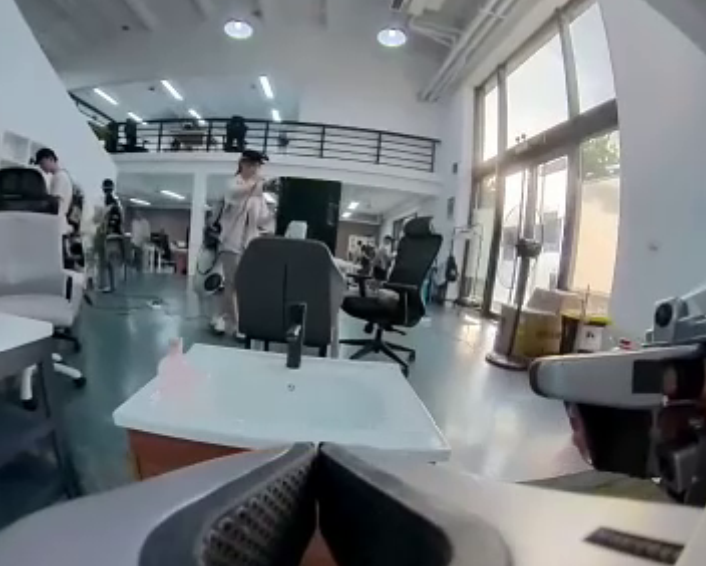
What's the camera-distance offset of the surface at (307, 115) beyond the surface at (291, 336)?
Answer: 5.30 m
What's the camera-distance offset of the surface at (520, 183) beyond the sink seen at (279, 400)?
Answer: 3.67 m
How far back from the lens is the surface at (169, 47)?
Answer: 5.14 m
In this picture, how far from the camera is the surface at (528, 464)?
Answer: 1.16 m
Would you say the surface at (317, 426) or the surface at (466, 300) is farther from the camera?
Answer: the surface at (466, 300)
